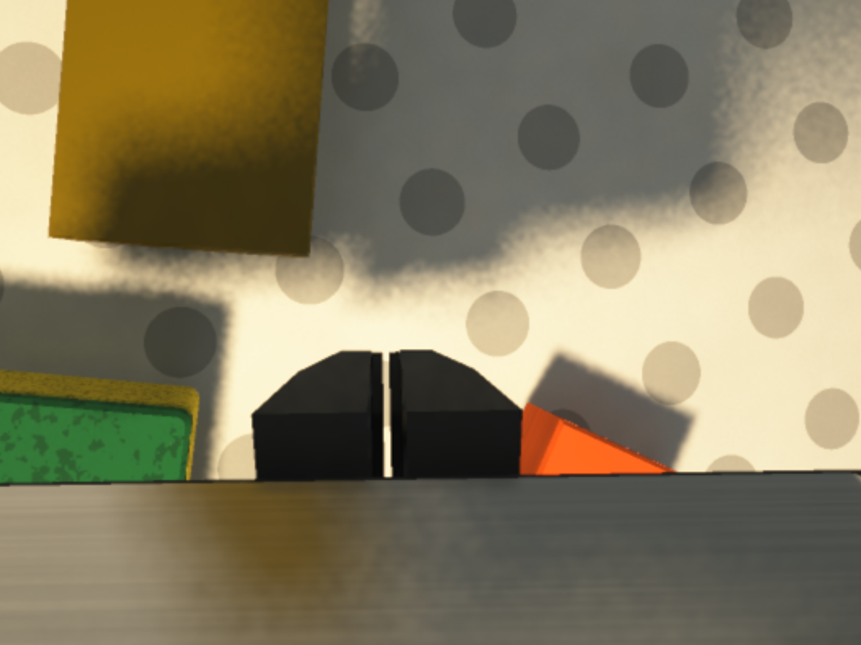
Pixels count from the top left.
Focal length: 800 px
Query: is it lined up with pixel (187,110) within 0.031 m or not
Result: no
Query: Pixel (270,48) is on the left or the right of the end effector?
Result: left
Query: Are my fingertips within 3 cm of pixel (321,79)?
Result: no
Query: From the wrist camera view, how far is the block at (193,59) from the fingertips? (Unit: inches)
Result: 2.9 in
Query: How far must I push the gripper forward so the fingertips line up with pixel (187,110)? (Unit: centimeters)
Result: 2.3 cm
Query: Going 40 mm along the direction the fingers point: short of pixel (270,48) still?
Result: no
